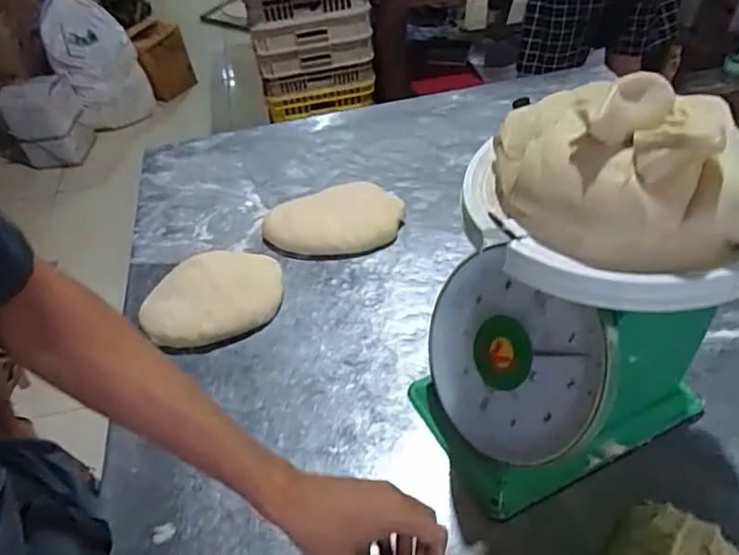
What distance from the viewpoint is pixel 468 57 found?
6.813 ft

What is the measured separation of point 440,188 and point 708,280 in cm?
55.0

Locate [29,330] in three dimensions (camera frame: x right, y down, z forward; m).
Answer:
(-0.240, 0.037, 0.384)

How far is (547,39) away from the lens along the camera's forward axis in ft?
5.261

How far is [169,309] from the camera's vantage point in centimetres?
70.4

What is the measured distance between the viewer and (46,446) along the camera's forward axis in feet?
1.688

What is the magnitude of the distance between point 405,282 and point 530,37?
3.761 ft

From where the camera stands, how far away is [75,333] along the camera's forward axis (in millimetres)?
390

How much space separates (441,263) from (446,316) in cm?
19.4

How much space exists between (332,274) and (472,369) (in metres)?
0.272

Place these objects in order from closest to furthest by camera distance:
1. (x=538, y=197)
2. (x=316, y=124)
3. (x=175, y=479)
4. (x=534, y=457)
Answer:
1. (x=538, y=197)
2. (x=534, y=457)
3. (x=175, y=479)
4. (x=316, y=124)

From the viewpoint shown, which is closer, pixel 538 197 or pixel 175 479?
pixel 538 197

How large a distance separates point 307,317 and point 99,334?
345mm

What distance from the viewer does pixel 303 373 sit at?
665 millimetres

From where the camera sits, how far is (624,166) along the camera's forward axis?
36.0 centimetres

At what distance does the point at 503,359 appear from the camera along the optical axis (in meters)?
0.507

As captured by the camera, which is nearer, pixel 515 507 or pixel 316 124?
pixel 515 507

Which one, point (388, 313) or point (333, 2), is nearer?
point (388, 313)

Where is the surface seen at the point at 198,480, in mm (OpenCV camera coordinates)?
(-182, 216, 578)

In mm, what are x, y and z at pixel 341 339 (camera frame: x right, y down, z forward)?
(-36, 78, 693)

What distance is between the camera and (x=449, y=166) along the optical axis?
2.996 ft

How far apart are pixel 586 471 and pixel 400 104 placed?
2.378ft

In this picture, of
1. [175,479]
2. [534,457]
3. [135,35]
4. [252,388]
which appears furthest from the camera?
[135,35]
